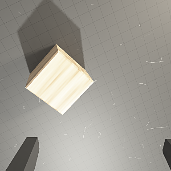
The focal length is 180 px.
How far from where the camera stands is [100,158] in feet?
0.974

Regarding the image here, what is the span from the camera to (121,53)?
0.241 metres

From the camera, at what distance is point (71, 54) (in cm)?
22.9

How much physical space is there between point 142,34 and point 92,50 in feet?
0.227

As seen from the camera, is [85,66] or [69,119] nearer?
[85,66]

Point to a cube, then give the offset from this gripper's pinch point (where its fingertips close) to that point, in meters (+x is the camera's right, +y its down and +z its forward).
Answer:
(58, 80), offset (-0.036, -0.039, 0.080)

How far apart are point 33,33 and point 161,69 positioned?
18.1 cm

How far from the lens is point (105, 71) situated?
24.6cm

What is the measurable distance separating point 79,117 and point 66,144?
0.162 ft

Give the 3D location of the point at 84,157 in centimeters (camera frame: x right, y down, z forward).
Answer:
(-0.1, 11.5, 29.0)

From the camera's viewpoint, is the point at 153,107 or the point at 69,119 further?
the point at 153,107

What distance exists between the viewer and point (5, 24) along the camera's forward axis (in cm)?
20.3

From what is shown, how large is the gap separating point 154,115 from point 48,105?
6.59 inches

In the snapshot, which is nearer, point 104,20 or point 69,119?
point 104,20

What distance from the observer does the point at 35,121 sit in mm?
252

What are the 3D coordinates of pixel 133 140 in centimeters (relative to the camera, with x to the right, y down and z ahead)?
(7.9, 9.0, 29.7)

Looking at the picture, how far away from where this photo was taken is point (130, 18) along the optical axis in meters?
0.228

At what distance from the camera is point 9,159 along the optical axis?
26.5 cm
